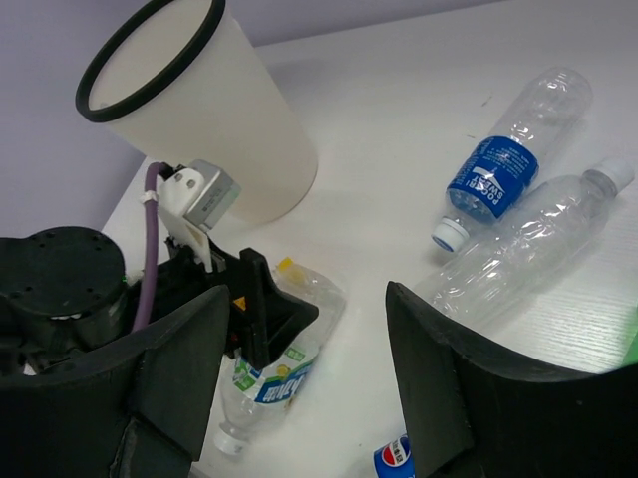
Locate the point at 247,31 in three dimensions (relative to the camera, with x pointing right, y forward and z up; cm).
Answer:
(-15.0, 80.2, 43.3)

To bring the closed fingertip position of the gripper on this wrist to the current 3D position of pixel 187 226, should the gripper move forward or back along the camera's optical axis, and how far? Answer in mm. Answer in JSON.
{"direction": "forward", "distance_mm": 113}

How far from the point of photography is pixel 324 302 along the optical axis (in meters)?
0.447

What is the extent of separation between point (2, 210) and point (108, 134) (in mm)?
230

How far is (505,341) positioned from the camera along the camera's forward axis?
346 millimetres

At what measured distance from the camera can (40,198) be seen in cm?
69.9

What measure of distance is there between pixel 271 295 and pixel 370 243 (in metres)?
0.184

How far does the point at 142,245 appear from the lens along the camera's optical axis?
2.197 ft

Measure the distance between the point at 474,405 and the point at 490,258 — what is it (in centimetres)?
30.8

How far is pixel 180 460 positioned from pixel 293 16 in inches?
30.79

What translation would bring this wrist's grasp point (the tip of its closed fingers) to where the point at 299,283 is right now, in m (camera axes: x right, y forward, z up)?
(-0.020, 0.311, -0.029)

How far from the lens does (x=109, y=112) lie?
1.181 ft

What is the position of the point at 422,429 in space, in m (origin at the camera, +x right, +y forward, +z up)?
(0.025, 0.098, -0.047)

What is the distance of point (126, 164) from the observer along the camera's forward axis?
81.5cm

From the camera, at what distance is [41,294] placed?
0.653 ft

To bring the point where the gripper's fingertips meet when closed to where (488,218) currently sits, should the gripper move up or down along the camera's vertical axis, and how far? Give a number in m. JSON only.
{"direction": "up", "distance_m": 0.041}

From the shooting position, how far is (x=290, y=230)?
0.525m

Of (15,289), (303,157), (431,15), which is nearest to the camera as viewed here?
(15,289)

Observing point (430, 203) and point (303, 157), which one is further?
point (303, 157)

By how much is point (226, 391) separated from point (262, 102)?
0.324 m

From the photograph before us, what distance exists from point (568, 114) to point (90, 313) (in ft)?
1.430

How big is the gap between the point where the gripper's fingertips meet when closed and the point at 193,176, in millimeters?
152

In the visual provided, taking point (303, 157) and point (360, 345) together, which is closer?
point (360, 345)

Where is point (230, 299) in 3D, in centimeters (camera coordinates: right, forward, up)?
(-6.8, 29.7, -4.3)

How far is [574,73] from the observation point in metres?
0.378

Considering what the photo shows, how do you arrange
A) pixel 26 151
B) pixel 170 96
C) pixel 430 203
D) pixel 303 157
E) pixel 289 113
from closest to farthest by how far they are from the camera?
pixel 170 96 < pixel 430 203 < pixel 289 113 < pixel 303 157 < pixel 26 151

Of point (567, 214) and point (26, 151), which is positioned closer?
point (567, 214)
